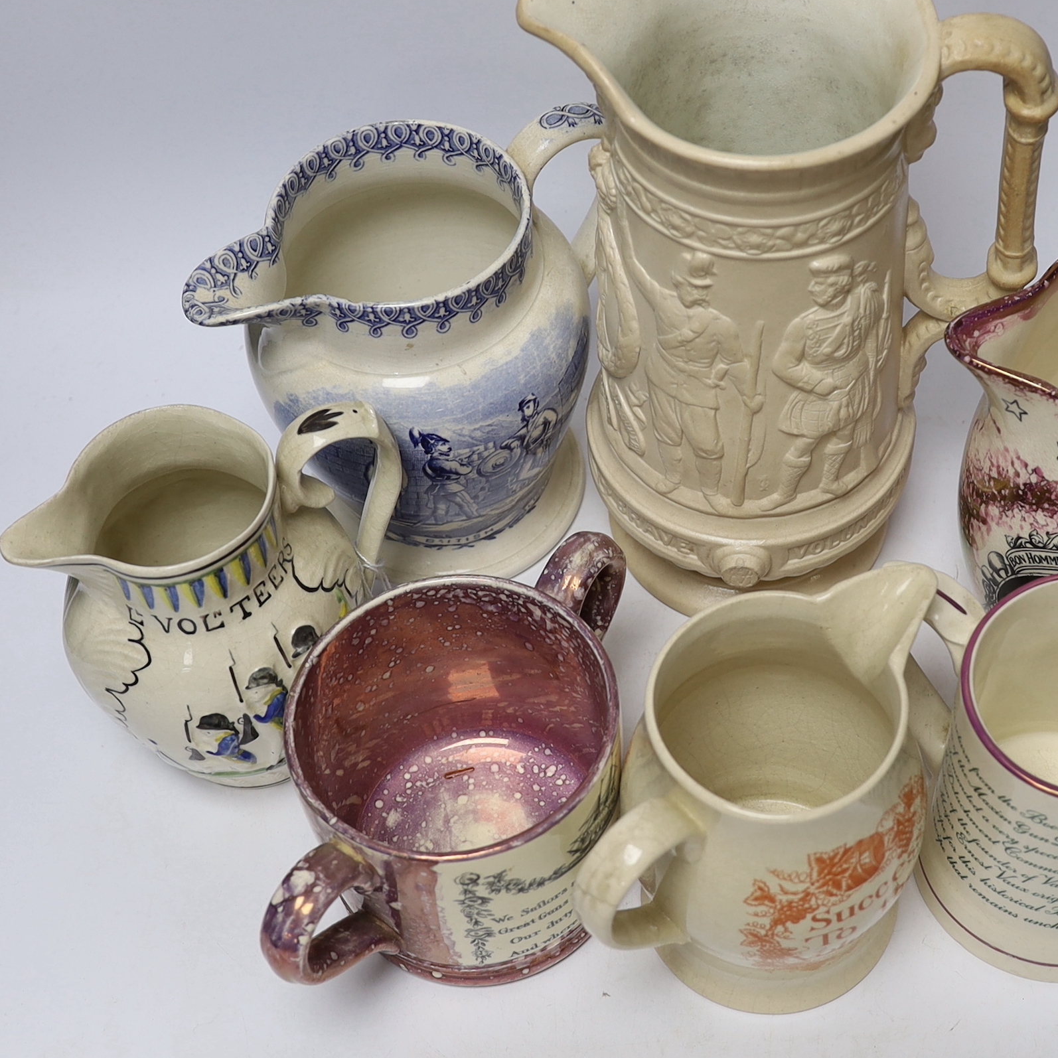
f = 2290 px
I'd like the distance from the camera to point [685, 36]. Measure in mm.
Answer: 783 mm
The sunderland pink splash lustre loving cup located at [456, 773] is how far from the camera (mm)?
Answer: 811 mm
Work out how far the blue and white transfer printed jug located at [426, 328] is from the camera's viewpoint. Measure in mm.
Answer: 796 mm
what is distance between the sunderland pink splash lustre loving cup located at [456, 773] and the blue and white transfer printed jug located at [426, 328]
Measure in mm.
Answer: 158 mm
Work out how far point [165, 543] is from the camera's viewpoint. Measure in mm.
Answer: 815 mm
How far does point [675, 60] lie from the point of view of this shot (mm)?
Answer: 786 mm
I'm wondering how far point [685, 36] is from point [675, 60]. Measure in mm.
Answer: 9 mm
